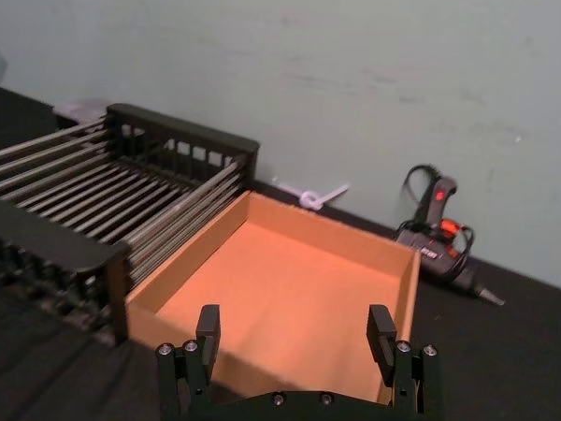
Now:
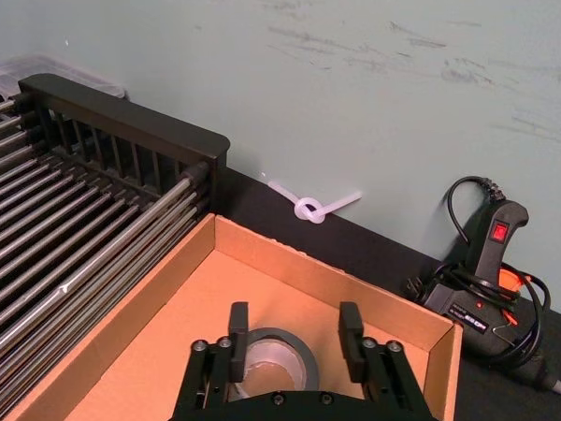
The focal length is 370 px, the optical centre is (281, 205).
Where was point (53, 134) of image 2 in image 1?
[123, 147]
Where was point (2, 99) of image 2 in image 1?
[76, 124]
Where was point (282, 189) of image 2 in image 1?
[290, 187]
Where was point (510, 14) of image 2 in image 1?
[429, 62]
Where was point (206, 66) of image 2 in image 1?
[237, 100]
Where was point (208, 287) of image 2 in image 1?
[245, 242]
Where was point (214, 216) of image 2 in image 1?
[249, 193]
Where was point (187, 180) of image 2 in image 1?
[234, 163]
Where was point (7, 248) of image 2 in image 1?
[101, 214]
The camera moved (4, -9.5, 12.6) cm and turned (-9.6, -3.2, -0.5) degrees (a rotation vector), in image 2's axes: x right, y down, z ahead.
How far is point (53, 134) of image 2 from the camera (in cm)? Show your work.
Same point in image 1: (123, 147)
Lens distortion: small
With the camera's turn undone = (123, 147) rotated by (9.6, 3.2, 0.5) degrees = (142, 82)
Disparity in x = 142 - 53 = 89 px
Pixels from centre = 142 - 281 = -139 px
Depth = (focal length · move right - pixels from centre · move ahead) / disparity = (370 · 4 - (-139) · 12.6) / 89 = (1480 - (-1751.4)) / 89 = 3231.4 / 89 = 36.3 cm
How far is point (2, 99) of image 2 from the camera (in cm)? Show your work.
Same point in image 1: (76, 124)
Lens distortion: small
With the camera's turn undone = (76, 124) rotated by (9.6, 3.2, 0.5) degrees = (93, 58)
Disparity in x = 93 - 2 = 91 px
Pixels from centre = 93 - 281 = -188 px
Depth = (focal length · move right - pixels from centre · move ahead) / disparity = (370 · 4 - (-188) · 12.6) / 91 = (1480 - (-2368.8)) / 91 = 3848.8 / 91 = 42.3 cm
